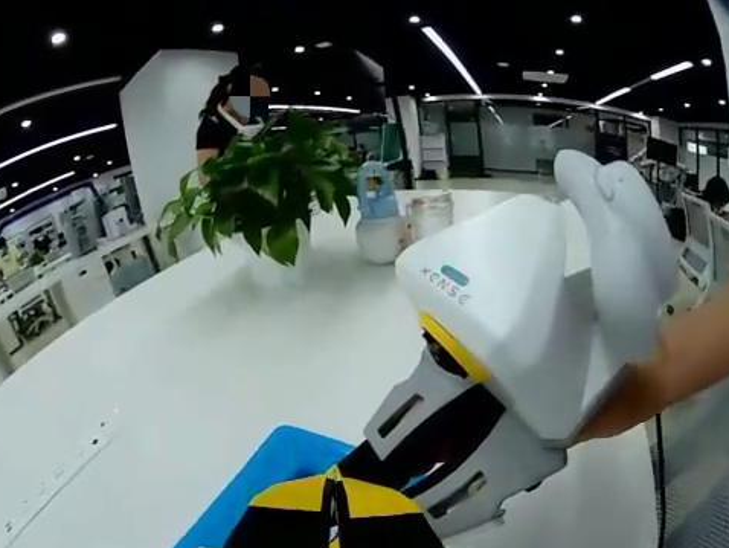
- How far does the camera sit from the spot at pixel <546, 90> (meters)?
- 4.656 m
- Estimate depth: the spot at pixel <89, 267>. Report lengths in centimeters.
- 176.9 cm
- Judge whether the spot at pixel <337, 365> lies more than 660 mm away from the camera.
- No
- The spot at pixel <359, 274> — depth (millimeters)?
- 635 mm
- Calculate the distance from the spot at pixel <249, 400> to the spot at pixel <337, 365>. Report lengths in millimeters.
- 115 mm
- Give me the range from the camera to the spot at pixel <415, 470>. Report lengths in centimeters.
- 13.5 cm
